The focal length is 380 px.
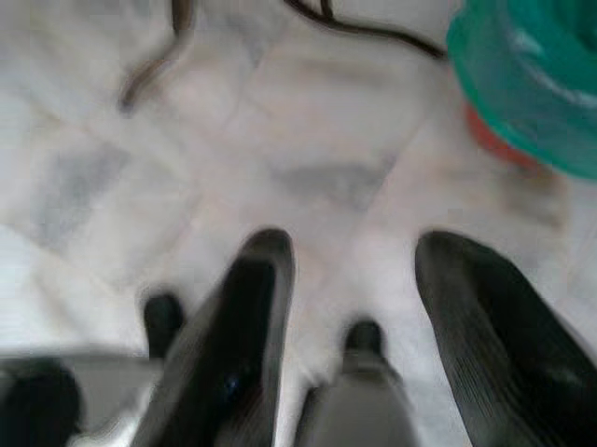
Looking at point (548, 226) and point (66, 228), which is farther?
point (66, 228)

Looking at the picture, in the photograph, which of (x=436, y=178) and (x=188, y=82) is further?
(x=188, y=82)

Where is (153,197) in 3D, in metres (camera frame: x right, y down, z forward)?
(-0.274, -0.041, 0.713)

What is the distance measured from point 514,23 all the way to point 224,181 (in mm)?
497

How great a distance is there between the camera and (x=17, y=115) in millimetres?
843

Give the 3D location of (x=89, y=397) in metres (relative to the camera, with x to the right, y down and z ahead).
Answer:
(-0.195, 0.167, 0.348)

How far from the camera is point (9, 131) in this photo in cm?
83.3

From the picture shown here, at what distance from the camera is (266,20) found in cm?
75.4

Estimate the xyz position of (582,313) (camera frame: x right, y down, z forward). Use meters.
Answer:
(0.455, 0.150, 0.591)

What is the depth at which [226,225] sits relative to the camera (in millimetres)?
684

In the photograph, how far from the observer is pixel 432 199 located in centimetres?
64.6

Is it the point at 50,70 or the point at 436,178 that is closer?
the point at 436,178

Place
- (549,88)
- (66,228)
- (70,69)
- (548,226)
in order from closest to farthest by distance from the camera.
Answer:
(549,88) → (548,226) → (66,228) → (70,69)

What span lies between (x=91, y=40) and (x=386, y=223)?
77.6 cm

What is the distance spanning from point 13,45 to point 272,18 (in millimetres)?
629

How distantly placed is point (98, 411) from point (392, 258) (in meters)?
0.465

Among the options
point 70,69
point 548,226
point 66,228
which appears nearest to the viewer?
point 548,226

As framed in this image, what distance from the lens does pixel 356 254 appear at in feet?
2.119

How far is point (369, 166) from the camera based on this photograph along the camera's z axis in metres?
0.670

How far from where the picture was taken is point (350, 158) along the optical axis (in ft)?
2.223

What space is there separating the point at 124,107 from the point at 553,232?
844 mm

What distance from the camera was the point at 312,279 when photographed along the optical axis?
649 millimetres

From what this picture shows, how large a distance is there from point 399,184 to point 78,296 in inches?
24.70
